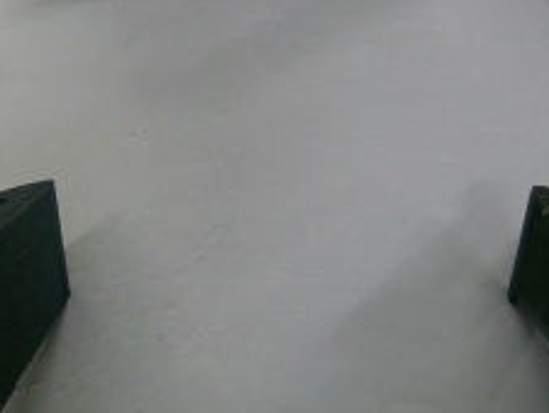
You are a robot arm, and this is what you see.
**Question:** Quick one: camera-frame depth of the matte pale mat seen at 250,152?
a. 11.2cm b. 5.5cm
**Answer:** a

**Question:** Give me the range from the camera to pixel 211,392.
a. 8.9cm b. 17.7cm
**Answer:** a

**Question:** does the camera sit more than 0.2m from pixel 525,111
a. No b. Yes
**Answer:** a

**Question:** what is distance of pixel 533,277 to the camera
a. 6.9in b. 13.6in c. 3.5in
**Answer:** c

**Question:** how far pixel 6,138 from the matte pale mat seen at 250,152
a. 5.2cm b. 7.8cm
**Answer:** a

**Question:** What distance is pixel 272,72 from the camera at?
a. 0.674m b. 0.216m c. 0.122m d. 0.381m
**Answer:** c

